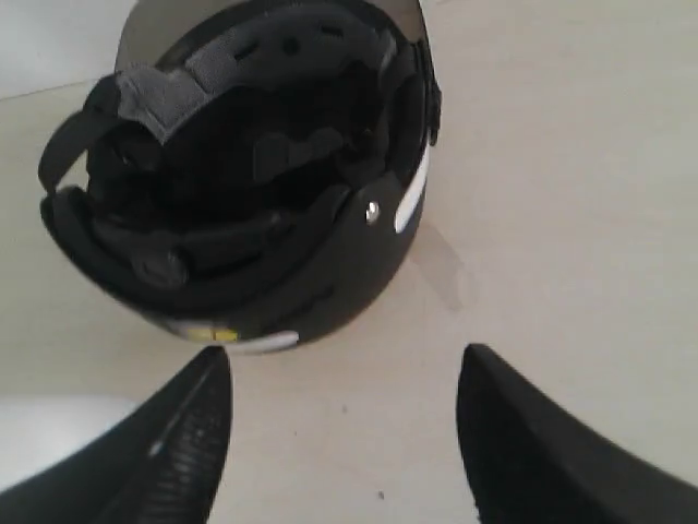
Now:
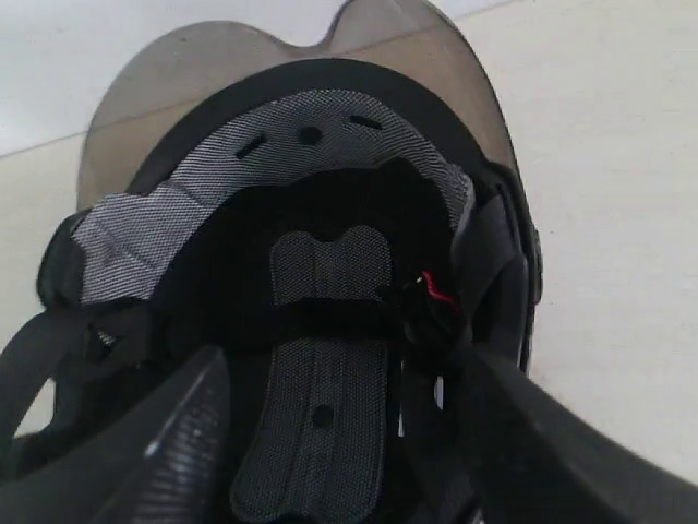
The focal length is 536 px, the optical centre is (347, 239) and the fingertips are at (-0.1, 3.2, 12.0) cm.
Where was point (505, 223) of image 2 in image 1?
[413, 60]
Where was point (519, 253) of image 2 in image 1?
[419, 74]
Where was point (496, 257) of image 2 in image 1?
[403, 73]
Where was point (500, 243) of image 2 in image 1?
[407, 67]
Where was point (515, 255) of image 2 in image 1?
[416, 74]
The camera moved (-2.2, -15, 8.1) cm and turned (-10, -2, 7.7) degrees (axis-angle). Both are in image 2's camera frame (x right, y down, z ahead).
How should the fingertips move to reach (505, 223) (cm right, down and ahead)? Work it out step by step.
Match in image 1: (413, 60)
Lens distortion: small
Without the rotation = (413, 60) rotated by (10, 2, -7.7) degrees = (405, -62)
Parallax in y = -62 - 223 = -285 px
Pixels from centre = -62 - 239 = -301 px
Depth = (focal length × move down - pixels from centre × move ahead) / parallax = (536 × (-15) - (-301) × 8.1) / (-285) = (-8040 - (-2438.1)) / (-285) = -5601.9 / (-285) = 19.7 cm
Right of the camera = (x - centre x) × depth / focal length = (505 - 347) × 19.7 / 536 = 5.8 cm
Down from the camera = (y - centre y) × depth / focal length = (223 - 239) × 19.7 / 536 = -0.6 cm
From the fingertips = (right, down, depth) - fingertips = (5.8, -0.6, 19.7) - (-0.1, 3.2, 12.0) = (5.9, -3.8, 7.7) cm
Between the fingers? no
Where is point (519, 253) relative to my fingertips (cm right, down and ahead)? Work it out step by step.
Match in image 1: (419, 74)
Lens distortion: small
Without the rotation = (419, 74) rotated by (10, 2, -7.7) degrees = (413, -47)
Parallax in y = -47 - 253 = -300 px
Pixels from centre = -47 - 239 = -286 px
Depth = (focal length × move down - pixels from centre × move ahead) / parallax = (536 × (-15) - (-286) × 8.1) / (-300) = (-8040 - (-2316.6)) / (-300) = -5723.4 / (-300) = 19.1 cm
Right of the camera = (x - centre x) × depth / focal length = (519 - 347) × 19.1 / 536 = 6.1 cm
Down from the camera = (y - centre y) × depth / focal length = (253 - 239) × 19.1 / 536 = 0.5 cm
From the fingertips = (right, down, depth) - fingertips = (6.1, 0.5, 19.1) - (-0.1, 3.2, 12.0) = (6.2, -2.7, 7.1) cm
Between the fingers? no
